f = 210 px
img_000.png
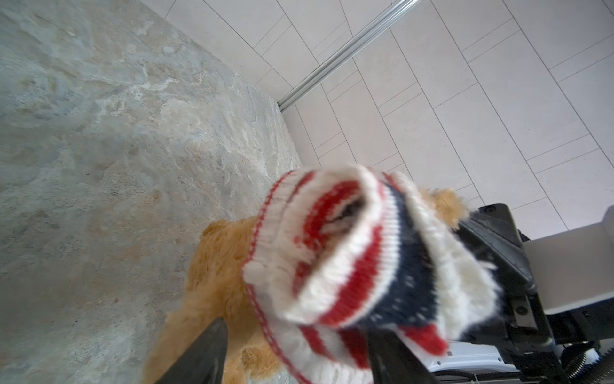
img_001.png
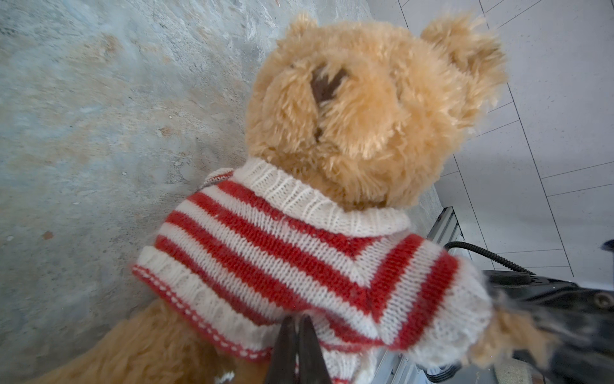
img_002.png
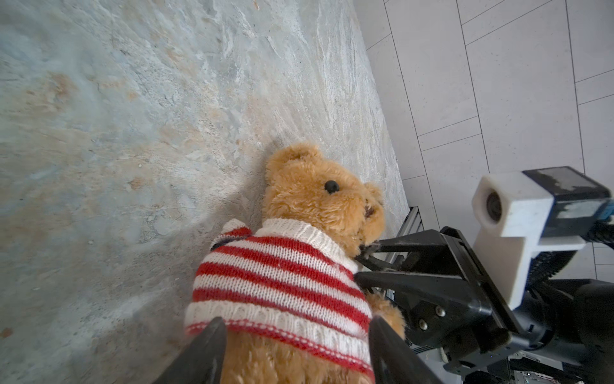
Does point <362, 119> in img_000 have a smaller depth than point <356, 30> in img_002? no
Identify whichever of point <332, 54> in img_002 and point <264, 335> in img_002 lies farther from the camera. point <332, 54> in img_002
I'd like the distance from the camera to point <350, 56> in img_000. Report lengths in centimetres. approx. 76.4cm
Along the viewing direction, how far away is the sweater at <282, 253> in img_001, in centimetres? approx. 8.9cm
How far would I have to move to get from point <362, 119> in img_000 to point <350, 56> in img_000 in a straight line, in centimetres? approx. 21.9cm
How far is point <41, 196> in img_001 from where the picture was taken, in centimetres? approx. 11.3cm
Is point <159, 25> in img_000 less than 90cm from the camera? yes
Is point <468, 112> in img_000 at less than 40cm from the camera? no
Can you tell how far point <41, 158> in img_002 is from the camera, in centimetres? approx. 11.6cm
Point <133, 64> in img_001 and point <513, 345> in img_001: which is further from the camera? point <133, 64> in img_001
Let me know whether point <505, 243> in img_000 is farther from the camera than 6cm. yes
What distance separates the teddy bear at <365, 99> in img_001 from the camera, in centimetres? approx. 8.2cm
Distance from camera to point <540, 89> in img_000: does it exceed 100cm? no
